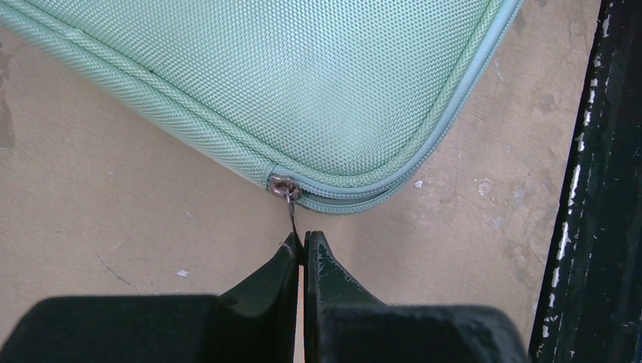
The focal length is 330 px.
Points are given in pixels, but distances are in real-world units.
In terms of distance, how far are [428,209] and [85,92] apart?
242 millimetres

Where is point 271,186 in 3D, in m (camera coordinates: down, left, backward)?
(0.001, 0.026, -0.155)

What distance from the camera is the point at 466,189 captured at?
0.716 feet

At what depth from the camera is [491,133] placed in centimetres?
22.2

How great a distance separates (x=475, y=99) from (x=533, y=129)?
0.045 meters

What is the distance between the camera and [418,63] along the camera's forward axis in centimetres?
15.7

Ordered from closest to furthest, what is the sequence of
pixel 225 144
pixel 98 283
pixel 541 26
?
pixel 225 144 < pixel 98 283 < pixel 541 26

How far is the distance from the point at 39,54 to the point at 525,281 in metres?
0.359

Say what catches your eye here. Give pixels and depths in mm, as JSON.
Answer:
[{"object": "slider", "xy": [285, 185], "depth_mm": 152}, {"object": "kit", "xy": [303, 76], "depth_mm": 153}]

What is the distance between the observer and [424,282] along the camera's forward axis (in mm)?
212

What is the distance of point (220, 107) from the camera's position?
0.492 ft

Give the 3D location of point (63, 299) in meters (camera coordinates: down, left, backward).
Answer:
(0.012, 0.028, -0.034)

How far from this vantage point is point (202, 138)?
0.485 ft

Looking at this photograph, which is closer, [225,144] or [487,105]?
[225,144]

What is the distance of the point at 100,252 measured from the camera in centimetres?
20.7

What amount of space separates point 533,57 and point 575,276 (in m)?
0.152

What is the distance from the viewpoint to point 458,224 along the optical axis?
21.6 cm
